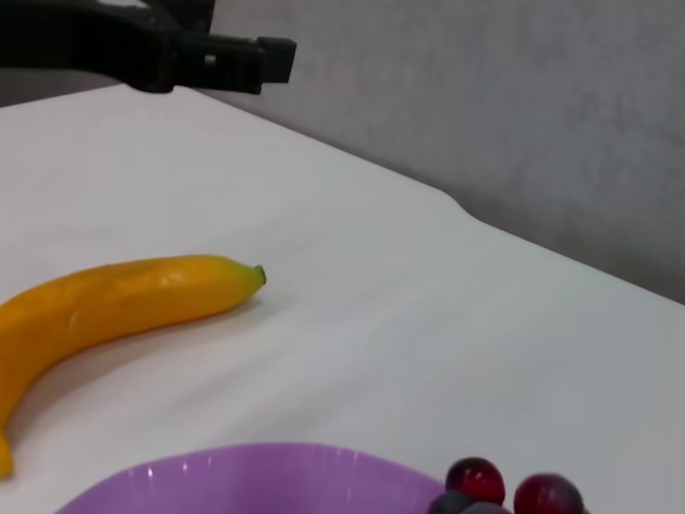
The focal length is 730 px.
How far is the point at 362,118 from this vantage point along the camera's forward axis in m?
0.68

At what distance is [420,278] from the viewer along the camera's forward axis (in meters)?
0.51

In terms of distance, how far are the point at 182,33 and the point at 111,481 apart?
17.6 centimetres

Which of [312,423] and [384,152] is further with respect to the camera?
[384,152]

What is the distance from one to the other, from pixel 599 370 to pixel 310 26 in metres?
0.42

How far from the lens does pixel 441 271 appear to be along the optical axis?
0.52 metres

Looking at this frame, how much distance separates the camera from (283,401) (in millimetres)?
384

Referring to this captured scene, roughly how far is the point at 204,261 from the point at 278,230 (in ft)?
0.39

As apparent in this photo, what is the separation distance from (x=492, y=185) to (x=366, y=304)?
0.20 m

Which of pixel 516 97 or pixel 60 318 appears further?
pixel 516 97

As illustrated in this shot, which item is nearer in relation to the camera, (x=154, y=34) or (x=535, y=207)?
(x=154, y=34)

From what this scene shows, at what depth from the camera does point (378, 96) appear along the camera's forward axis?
2.168ft

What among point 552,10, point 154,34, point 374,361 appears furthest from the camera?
point 552,10

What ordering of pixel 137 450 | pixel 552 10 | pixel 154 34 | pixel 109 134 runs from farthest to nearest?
1. pixel 109 134
2. pixel 552 10
3. pixel 137 450
4. pixel 154 34

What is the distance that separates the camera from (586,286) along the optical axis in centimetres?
51.5

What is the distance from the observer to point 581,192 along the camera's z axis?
0.57 meters

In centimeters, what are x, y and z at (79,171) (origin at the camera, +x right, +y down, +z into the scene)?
(-21.2, -6.9, 60.0)

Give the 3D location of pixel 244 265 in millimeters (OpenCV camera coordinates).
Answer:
(-60, 5, 453)

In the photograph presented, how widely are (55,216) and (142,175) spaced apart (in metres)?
0.09

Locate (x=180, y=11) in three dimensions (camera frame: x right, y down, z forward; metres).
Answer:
(-0.082, -0.125, 0.375)

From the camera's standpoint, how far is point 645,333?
1.536 feet

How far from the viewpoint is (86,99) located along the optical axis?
74.4 cm

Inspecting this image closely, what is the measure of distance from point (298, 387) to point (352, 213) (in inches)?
8.68
